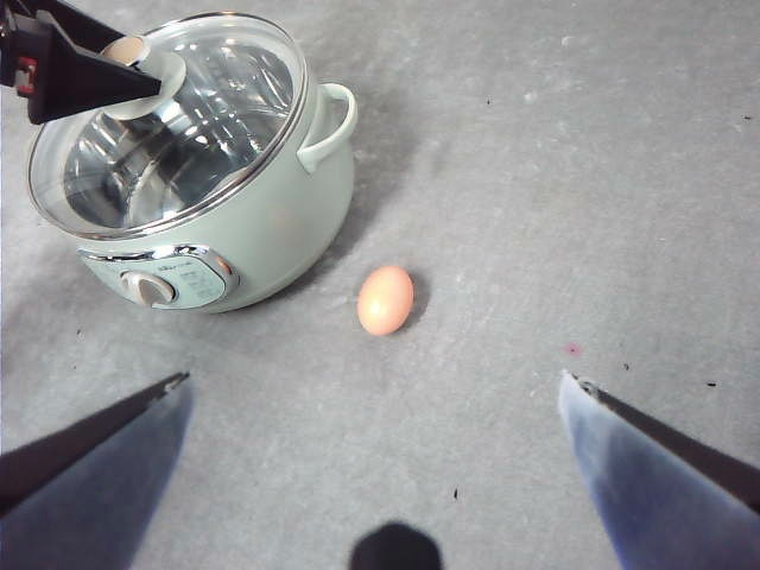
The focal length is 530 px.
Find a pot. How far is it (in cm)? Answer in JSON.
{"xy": [181, 160], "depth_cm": 51.5}
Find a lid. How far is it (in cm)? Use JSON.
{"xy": [114, 175], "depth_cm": 48.3}
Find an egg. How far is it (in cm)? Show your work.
Pixel: (386, 296)
Opposite edges: (385, 267), (385, 334)
Size in pixels = 334 - 267 = 67 px
Real size ≈ 5.2 cm
Depth = focal length × real size / size in pixels = 530 × 5.2 / 67 = 41.1 cm
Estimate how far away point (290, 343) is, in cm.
45.1
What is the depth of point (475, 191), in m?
0.48
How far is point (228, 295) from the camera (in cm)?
42.1
